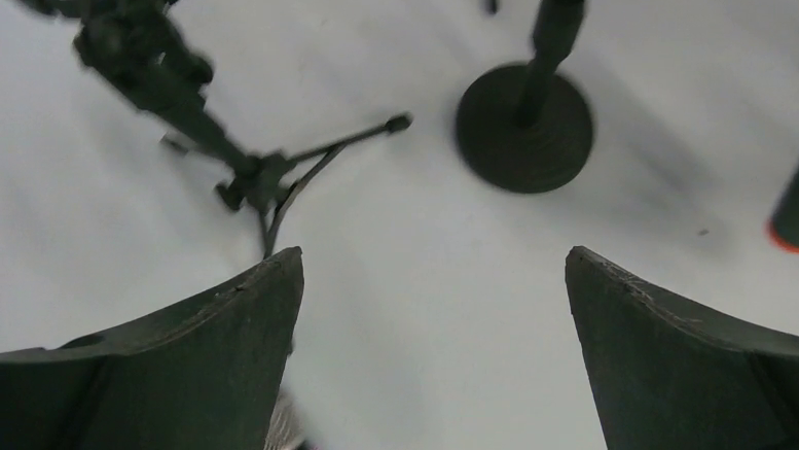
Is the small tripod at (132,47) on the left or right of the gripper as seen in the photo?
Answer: left
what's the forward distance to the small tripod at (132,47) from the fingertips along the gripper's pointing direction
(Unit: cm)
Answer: ~6.8 cm
